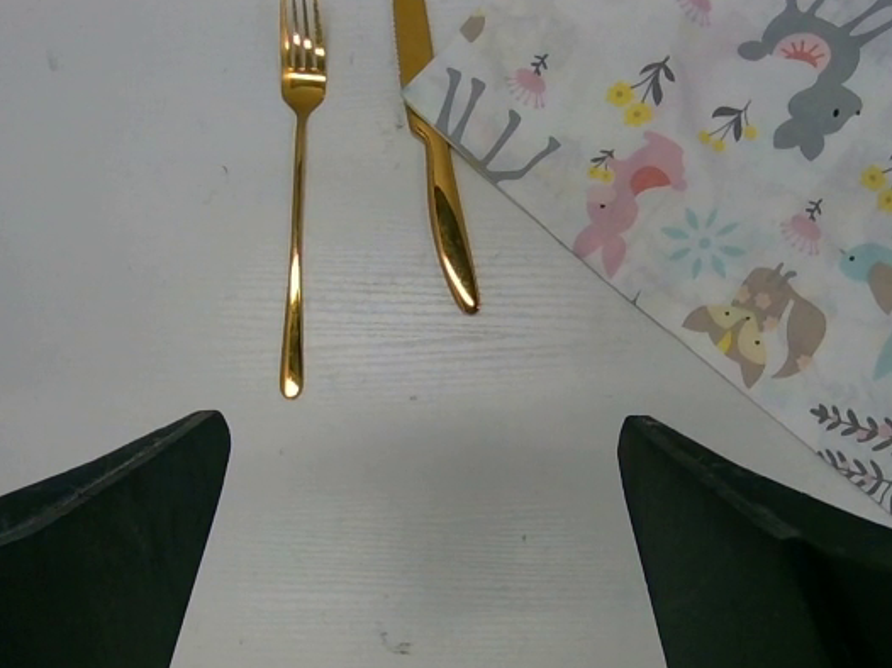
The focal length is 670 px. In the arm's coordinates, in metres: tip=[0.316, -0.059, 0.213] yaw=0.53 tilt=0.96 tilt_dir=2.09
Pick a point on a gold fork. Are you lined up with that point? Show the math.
Gold fork: pixel (302, 26)
Where the gripper would land if it went straight down: (431, 413)
Offset right in the image ≈ -0.069 m
Offset up in the image ≈ 0.201 m
Image right, in the arm's axes = (cos(yaw), sin(yaw)) = (cos(0.53), sin(0.53)) = (0.863, 0.506)
Image up, in the arm's axes = (-sin(yaw), cos(yaw)) = (-0.506, 0.863)
Move = offset right × image right + offset up × image up = -0.069 × (0.863, 0.506) + 0.201 × (-0.506, 0.863) = (-0.161, 0.139) m
Goal = tip + move = (0.316, -0.059) + (-0.161, 0.139) = (0.155, 0.080) m
Distance to move = √((-0.161)² + 0.139²) = 0.213 m
Lined up (within 0.02 m)? 0.213 ≥ 0.02, so no
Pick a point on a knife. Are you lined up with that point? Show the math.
Knife: pixel (411, 17)
Where the gripper would land if it went straight down: (431, 413)
Offset right in the image ≈ -0.011 m
Offset up in the image ≈ 0.206 m
Image right, in the arm's axes = (cos(yaw), sin(yaw)) = (cos(0.53), sin(0.53)) = (0.863, 0.506)
Image up, in the arm's axes = (-sin(yaw), cos(yaw)) = (-0.506, 0.863)
Move = offset right × image right + offset up × image up = -0.011 × (0.863, 0.506) + 0.206 × (-0.506, 0.863) = (-0.114, 0.172) m
Goal = tip + move = (0.316, -0.059) + (-0.114, 0.172) = (0.202, 0.113) m
Distance to move = √((-0.114)² + 0.172²) = 0.206 m
Lined up (within 0.02 m)? 0.206 ≥ 0.02, so no
